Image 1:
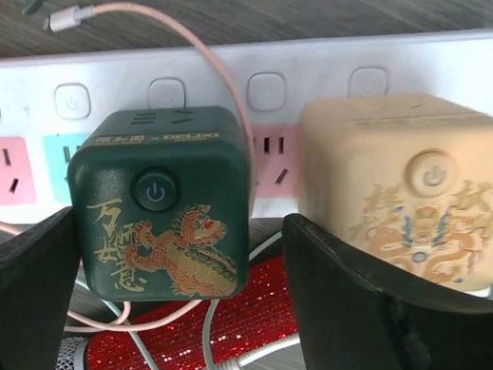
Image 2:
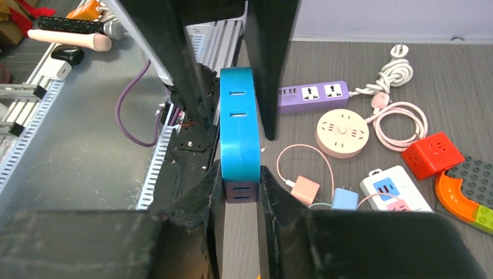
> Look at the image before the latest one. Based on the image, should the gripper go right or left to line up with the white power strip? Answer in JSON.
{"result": "left"}
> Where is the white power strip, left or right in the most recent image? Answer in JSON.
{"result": "right"}
